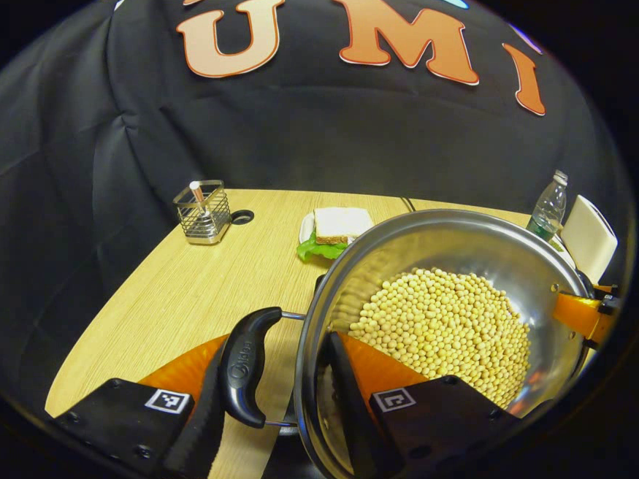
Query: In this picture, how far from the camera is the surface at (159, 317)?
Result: ~23 centimetres
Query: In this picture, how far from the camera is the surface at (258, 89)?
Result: ~40 centimetres
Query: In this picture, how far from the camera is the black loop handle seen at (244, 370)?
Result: ~9 centimetres
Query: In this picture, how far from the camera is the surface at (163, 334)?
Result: ~21 centimetres
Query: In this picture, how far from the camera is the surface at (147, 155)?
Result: ~50 centimetres
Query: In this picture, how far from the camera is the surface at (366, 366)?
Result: ~10 centimetres
